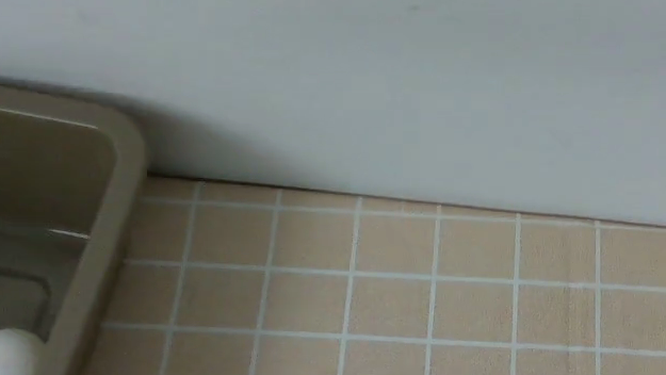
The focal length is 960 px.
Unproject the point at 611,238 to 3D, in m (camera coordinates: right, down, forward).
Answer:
(0.162, 0.029, 0.550)

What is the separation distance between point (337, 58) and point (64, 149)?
0.157 m

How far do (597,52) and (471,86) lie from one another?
66 millimetres

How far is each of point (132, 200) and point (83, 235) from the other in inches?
4.21

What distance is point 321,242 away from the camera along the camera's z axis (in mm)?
568

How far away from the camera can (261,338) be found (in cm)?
54.4

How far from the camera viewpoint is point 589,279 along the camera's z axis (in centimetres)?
53.9

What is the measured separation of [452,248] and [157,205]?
0.174m

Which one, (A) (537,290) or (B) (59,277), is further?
(B) (59,277)

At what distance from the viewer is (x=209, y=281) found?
1.850ft

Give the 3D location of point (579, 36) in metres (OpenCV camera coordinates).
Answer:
(0.108, -0.067, 0.422)

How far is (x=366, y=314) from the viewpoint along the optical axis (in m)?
0.543

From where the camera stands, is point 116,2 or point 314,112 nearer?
point 116,2

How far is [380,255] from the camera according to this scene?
56.1 centimetres

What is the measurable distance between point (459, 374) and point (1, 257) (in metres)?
0.268

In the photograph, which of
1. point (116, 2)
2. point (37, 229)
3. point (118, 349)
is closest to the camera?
point (116, 2)

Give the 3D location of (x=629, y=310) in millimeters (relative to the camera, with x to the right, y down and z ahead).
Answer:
(166, 69, 527)

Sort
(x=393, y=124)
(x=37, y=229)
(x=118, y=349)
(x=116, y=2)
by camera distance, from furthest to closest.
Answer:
(x=37, y=229) → (x=118, y=349) → (x=393, y=124) → (x=116, y=2)

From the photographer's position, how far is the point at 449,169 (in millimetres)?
541

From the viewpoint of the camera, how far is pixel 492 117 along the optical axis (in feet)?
1.605

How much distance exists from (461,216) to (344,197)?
7.1cm

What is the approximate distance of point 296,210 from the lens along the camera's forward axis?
580mm

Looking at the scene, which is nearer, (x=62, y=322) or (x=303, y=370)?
(x=62, y=322)
